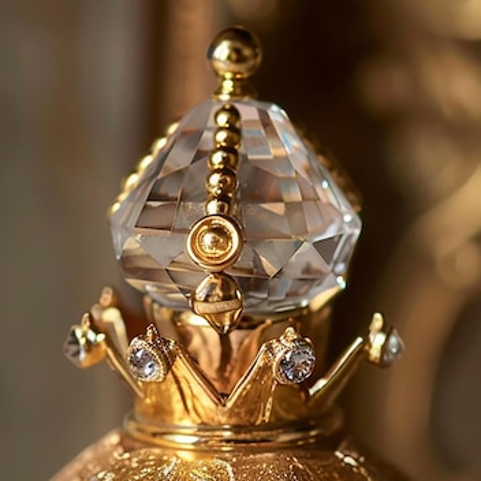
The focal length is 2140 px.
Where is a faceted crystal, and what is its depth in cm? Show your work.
Position in the image: (264, 212)
Edges: (116, 207), (357, 223)
Size in pixels = √((357 − 116)² + (223 − 207)²) = 242 px
Physical size ≈ 2.6 cm
Depth = focal length × physical size ÷ size in pixels = 2140 × 2.6 ÷ 242 = 23.0 cm
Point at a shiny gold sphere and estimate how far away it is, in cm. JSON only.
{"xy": [235, 53], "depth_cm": 23.1}
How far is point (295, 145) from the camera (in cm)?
23.0
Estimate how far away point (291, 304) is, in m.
0.23
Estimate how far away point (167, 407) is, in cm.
23.2
